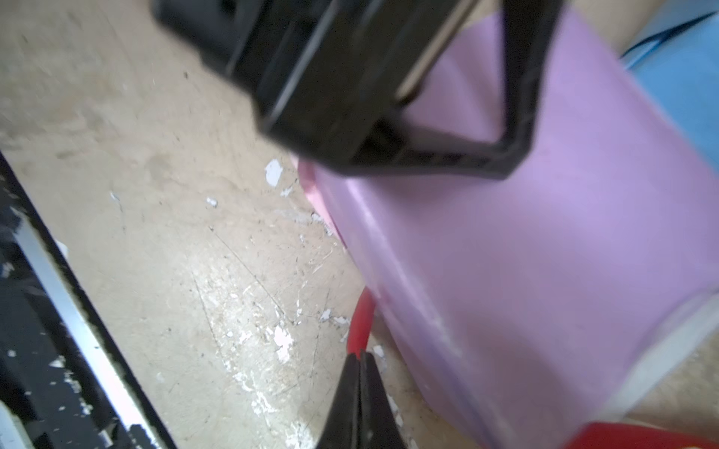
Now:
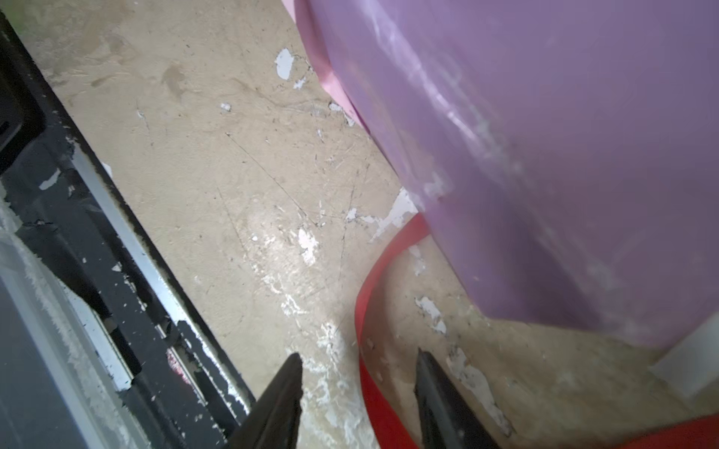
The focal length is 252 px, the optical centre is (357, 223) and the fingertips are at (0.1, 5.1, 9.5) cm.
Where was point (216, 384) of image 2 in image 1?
out of view
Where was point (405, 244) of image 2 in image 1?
[371, 344]
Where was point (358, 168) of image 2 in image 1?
[334, 273]
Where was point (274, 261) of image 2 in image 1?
[248, 358]
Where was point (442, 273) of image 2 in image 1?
[400, 371]
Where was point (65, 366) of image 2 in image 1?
out of view
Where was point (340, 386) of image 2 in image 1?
out of view
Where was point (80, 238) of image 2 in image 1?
[10, 327]
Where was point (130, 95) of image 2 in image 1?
[105, 175]
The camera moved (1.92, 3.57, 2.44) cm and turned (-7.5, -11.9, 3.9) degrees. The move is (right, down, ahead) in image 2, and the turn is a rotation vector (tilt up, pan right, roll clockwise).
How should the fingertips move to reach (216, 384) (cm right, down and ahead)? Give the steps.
Match in image 1: out of view, so can't triangulate
Depth: about 13.7 cm
Right of the camera: about -7.7 cm
Down from the camera: about 8.1 cm
Offset = (right, down, depth) - fingertips = (-7.7, 8.1, 13.7) - (0.1, 5.1, 9.5) = (-7.8, 3.0, 4.2) cm
Would closing now pinch that exact spot? no
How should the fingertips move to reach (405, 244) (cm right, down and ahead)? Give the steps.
Match in image 1: (371, 344)
Lens distortion: small, but non-square pixels can throw off triangulation
Depth: about 12.7 cm
Right of the camera = (x - centre x) * depth / focal length = (405 - 357) * 12.7 / 252 = 2.4 cm
Down from the camera = (y - centre y) * depth / focal length = (244 - 223) * 12.7 / 252 = 1.1 cm
Offset = (right, down, depth) - fingertips = (2.4, 1.1, 12.7) - (0.1, 5.1, 9.5) = (2.3, -4.0, 3.2) cm
Would closing now pinch that exact spot? no
